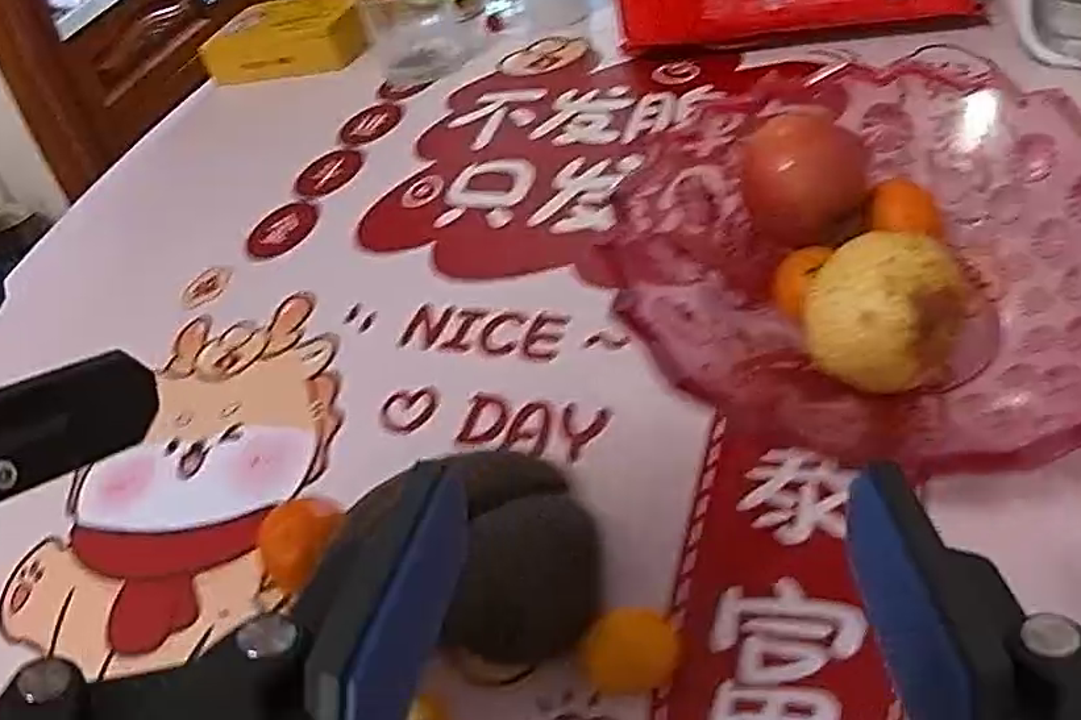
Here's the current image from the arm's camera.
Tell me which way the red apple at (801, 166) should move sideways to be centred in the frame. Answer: left
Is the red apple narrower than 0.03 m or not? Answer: no
